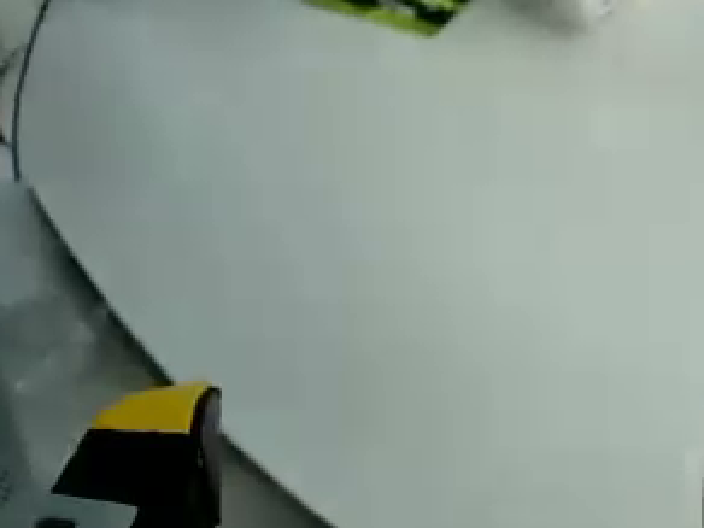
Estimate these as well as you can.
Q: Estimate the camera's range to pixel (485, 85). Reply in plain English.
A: The camera sees pixel (485, 85) at a depth of 22.6 centimeters.
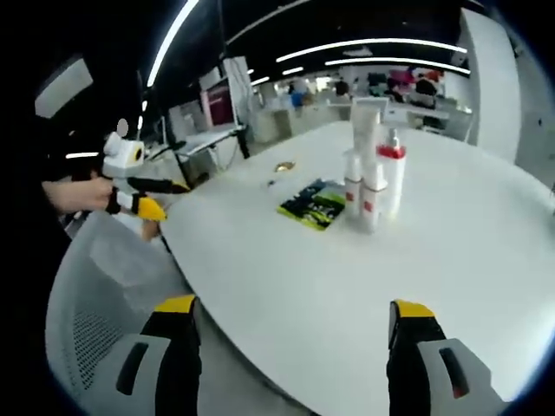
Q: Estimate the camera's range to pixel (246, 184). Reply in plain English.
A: The camera sees pixel (246, 184) at a depth of 51.5 centimeters.
